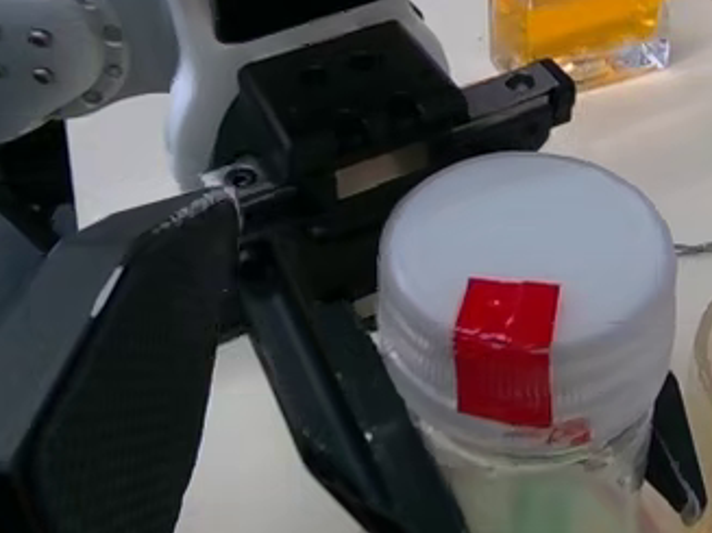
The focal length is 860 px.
Is the white cap located at (547, 220) closer to the image's left edge than to its right edge?
No.
Would the white cap located at (547, 220) be left of centre in a horizontally flipped copy of this image?
Yes.
